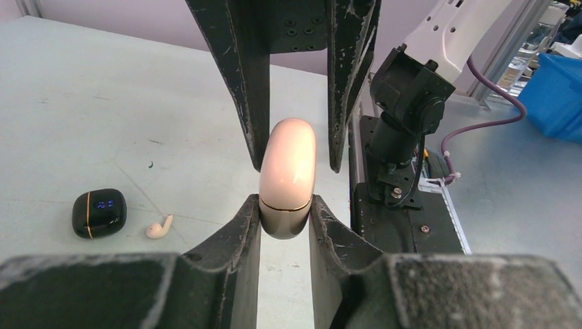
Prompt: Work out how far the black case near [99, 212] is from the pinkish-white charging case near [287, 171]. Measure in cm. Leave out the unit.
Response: 24.9

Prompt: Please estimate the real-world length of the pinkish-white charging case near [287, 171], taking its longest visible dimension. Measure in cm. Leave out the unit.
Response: 5.3

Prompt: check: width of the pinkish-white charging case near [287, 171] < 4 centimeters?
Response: yes

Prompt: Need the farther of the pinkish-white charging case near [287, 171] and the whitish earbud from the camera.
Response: whitish earbud

